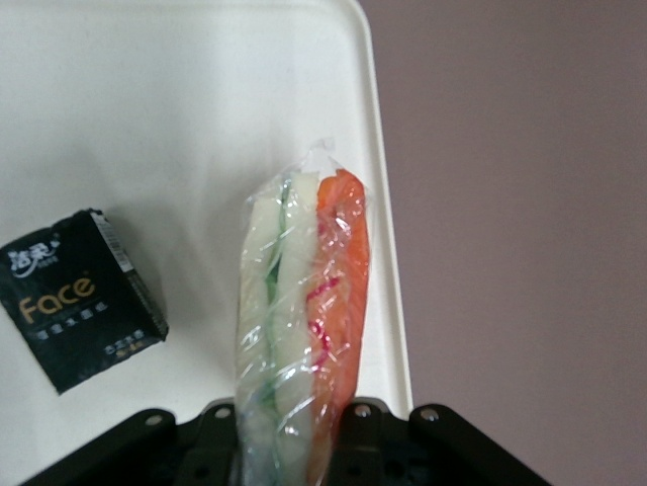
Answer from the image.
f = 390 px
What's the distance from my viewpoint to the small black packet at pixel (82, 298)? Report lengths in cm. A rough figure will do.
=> About 18cm.
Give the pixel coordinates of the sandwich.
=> (298, 324)
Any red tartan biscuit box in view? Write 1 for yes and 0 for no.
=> 0
